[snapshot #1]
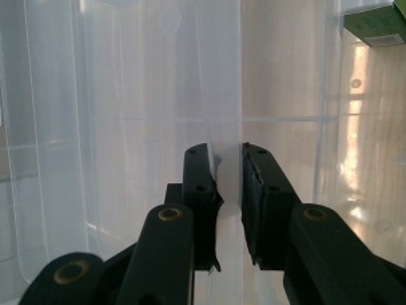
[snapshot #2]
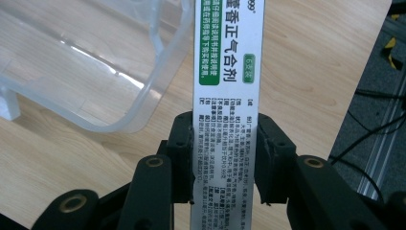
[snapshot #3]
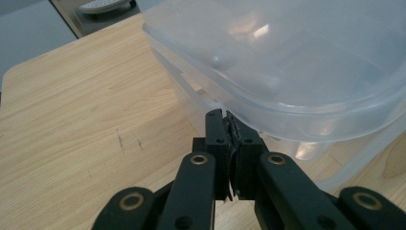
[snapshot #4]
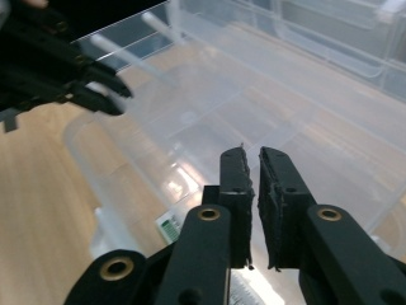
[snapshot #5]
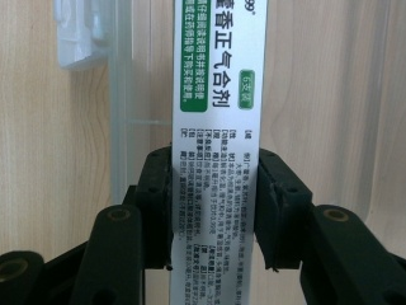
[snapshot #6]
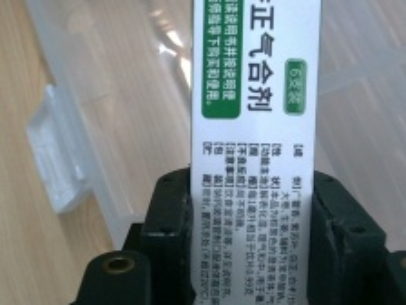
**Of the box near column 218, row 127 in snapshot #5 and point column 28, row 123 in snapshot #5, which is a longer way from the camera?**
point column 28, row 123 in snapshot #5

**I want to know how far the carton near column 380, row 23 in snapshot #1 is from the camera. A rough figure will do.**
16 centimetres

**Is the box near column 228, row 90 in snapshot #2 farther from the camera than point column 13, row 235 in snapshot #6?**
nope

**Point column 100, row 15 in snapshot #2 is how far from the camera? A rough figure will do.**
32 centimetres

